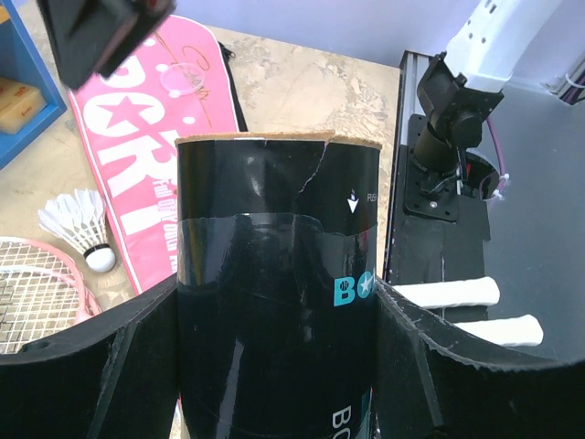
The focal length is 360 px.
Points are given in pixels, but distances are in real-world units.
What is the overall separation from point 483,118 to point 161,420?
0.42 metres

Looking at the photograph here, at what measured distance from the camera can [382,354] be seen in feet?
0.35

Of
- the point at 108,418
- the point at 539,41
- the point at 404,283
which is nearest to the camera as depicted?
the point at 108,418

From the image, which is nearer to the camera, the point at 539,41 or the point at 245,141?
the point at 245,141

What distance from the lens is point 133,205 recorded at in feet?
1.29

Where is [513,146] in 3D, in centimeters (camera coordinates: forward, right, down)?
(55.3, 33.7, -11.8)

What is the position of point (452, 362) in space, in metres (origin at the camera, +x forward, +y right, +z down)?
(0.066, 0.029, 0.026)

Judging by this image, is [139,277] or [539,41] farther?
[539,41]

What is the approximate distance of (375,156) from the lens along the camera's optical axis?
0.10 meters

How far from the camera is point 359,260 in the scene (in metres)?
0.10

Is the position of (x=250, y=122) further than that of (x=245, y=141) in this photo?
Yes

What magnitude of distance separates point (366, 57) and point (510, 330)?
56.1 centimetres

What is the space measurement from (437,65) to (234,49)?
379mm

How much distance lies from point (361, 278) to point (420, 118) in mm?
528

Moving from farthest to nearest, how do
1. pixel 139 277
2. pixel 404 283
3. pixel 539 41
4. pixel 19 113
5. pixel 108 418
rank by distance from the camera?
1. pixel 539 41
2. pixel 19 113
3. pixel 404 283
4. pixel 139 277
5. pixel 108 418

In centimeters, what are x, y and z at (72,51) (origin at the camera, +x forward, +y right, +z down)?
(24.7, -15.8, -12.0)

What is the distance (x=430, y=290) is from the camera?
0.37 m

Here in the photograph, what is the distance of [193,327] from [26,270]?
0.35 meters

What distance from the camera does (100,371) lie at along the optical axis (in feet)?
0.24

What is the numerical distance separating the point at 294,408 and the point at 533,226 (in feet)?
1.59

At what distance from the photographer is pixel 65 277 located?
1.160 ft

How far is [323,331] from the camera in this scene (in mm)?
96

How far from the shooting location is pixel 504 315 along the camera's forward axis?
1.274ft
